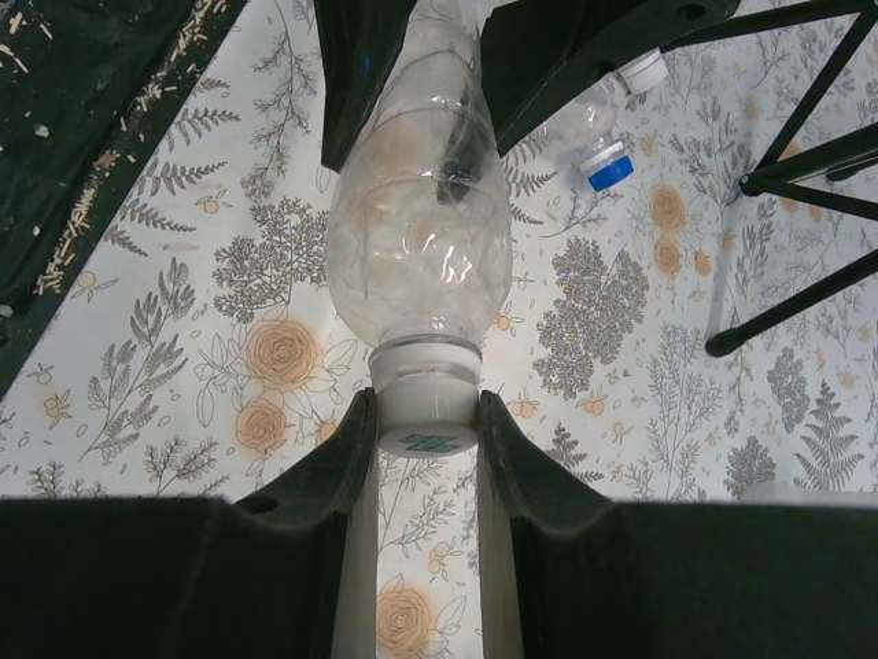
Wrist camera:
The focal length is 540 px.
direct distance the bottle located at <419, 232>–the blue cap located at <620, 168> (cm) = 26.6
larger camera distance the blue cap located at <620, 168> or the bottle located at <419, 232> = blue cap
grip width for the white cap located at <425, 376> (cm) = 2.7
